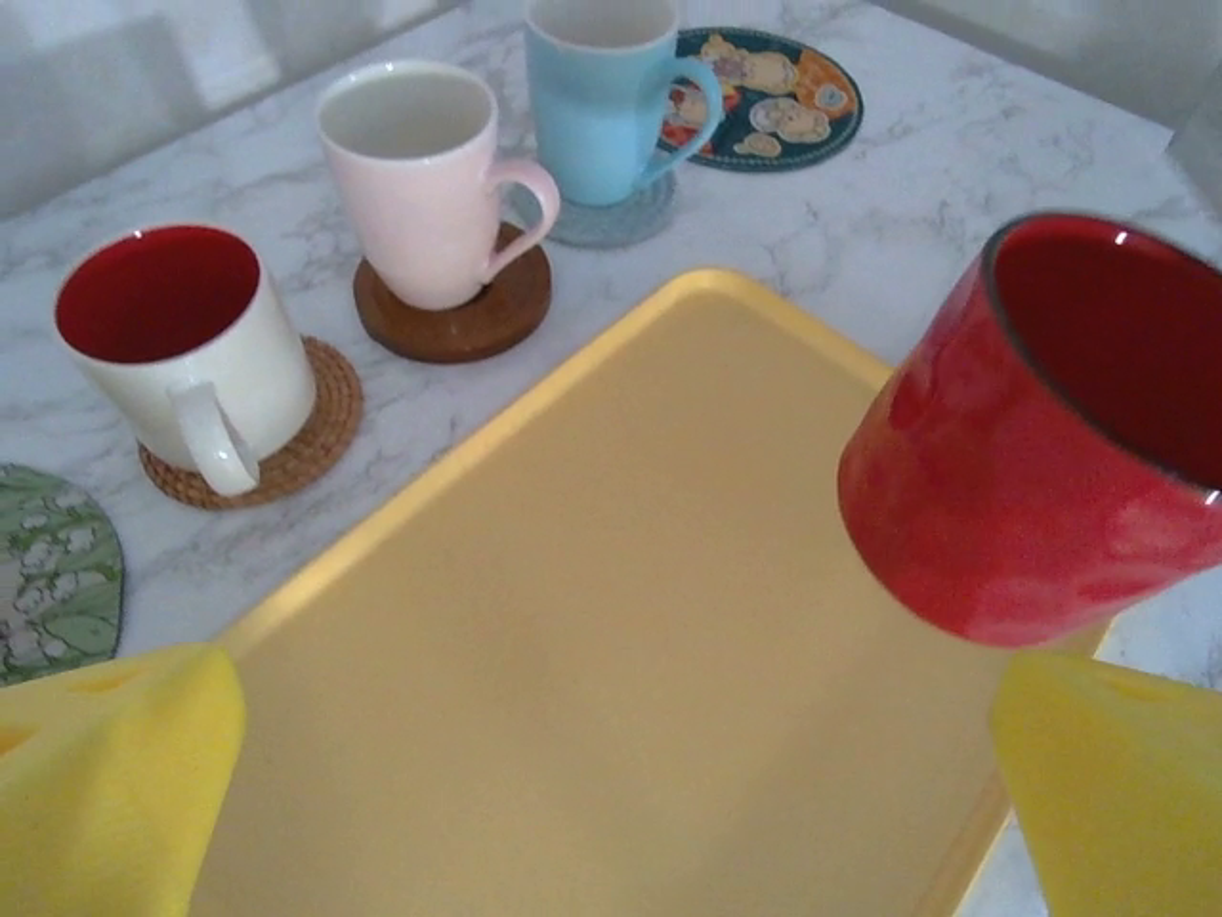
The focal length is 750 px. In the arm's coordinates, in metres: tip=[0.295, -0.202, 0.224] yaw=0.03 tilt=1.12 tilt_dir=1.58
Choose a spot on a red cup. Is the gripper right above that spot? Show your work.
Red cup: at (1041, 449)
Going straight down, the gripper lands at: (590, 866)
Error right in the image ≈ 0.088 m
Error up in the image ≈ 0.058 m
Image right, in the arm's axes = (cos(yaw), sin(yaw)) = (cos(0.03), sin(0.03)) = (1.000, 0.030)
Image up, in the arm's axes = (-sin(yaw), cos(yaw)) = (-0.030, 1.000)
Move = error right × image right + error up × image up = 0.088 × (1.000, 0.030) + 0.058 × (-0.030, 1.000) = (0.086, 0.061) m
Goal = tip + move = (0.295, -0.202) + (0.086, 0.061) = (0.381, -0.141) m
Distance to move = √(0.086² + 0.061²) = 0.105 m
Lined up (within 0.02 m)? 0.105 ≥ 0.02, so no
